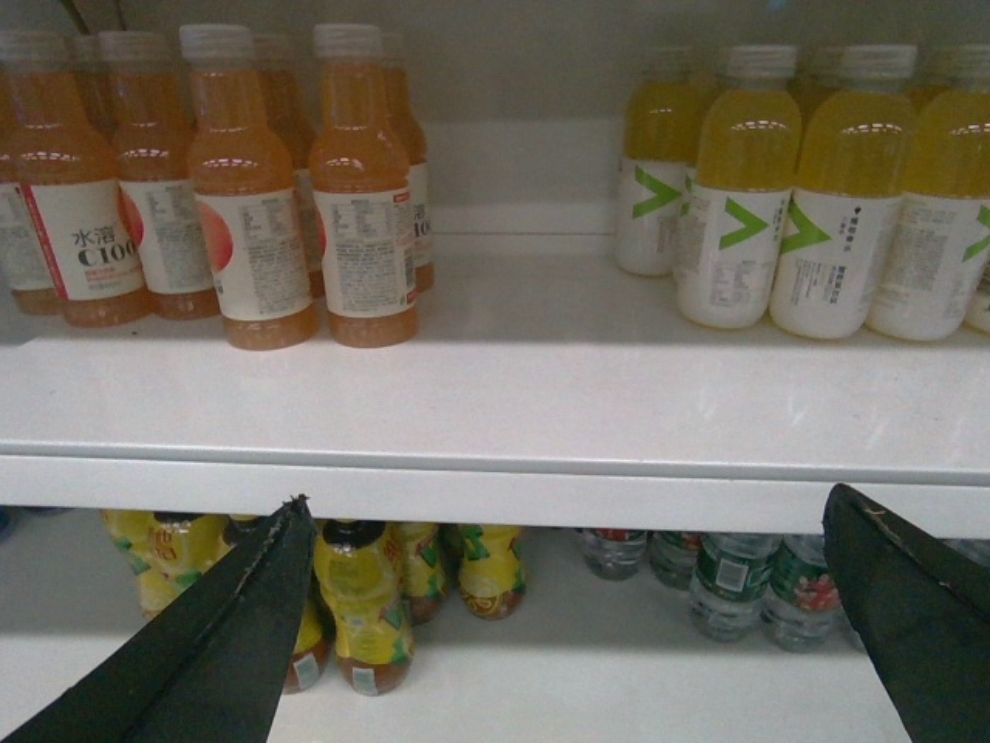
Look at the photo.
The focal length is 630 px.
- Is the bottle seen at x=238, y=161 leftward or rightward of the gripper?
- Left
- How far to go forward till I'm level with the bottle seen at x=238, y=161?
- About 32 centimetres
